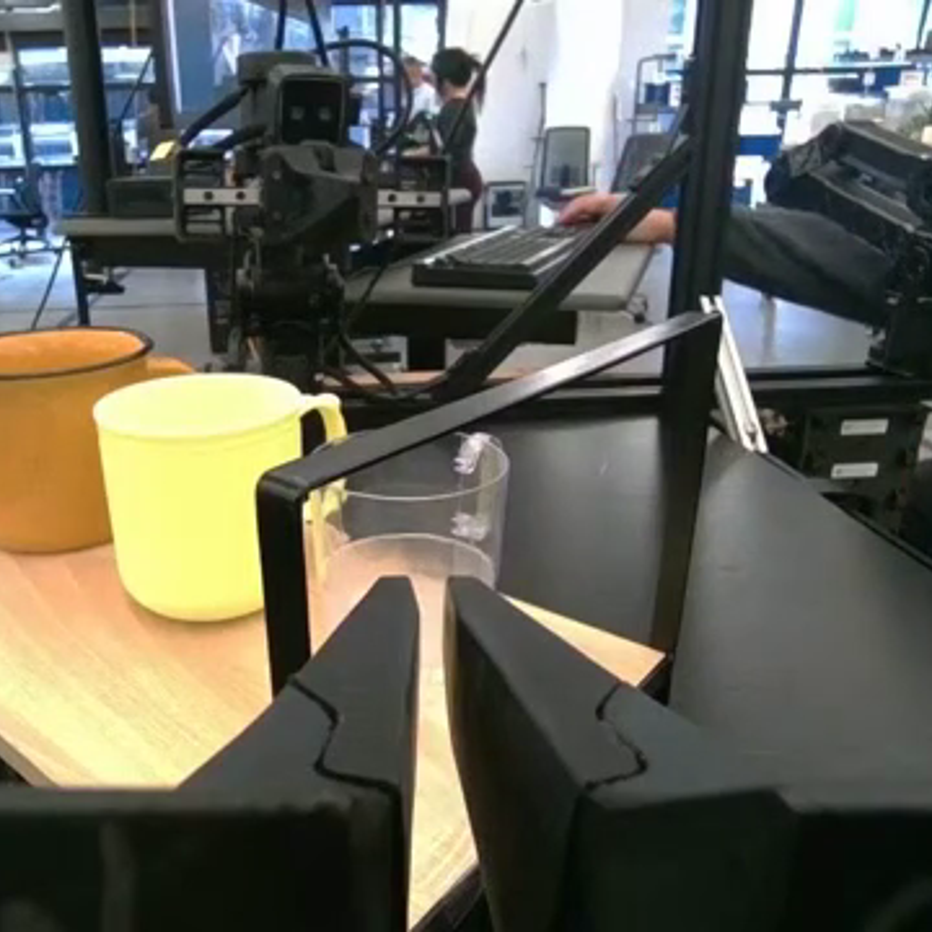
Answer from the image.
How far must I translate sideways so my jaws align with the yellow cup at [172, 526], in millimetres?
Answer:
84mm left
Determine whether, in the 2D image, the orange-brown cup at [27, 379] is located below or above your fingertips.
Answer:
above
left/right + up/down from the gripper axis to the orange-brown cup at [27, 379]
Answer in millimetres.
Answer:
166mm left, 38mm down
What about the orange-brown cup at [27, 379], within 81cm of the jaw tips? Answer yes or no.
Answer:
yes
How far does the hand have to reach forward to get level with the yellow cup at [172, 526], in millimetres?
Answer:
approximately 216mm
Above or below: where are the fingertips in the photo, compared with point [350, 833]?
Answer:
above
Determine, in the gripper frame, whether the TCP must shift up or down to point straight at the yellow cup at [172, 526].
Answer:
down
